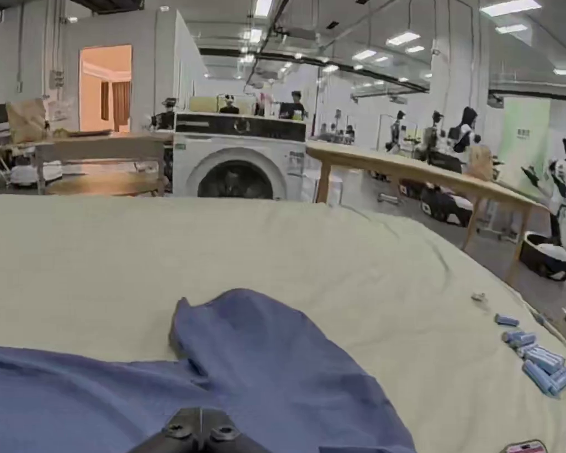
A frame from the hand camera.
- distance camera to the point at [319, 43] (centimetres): 760.9
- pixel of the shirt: [13, 410]
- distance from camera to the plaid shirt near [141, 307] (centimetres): not found
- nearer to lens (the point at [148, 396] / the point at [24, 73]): point at [148, 396]
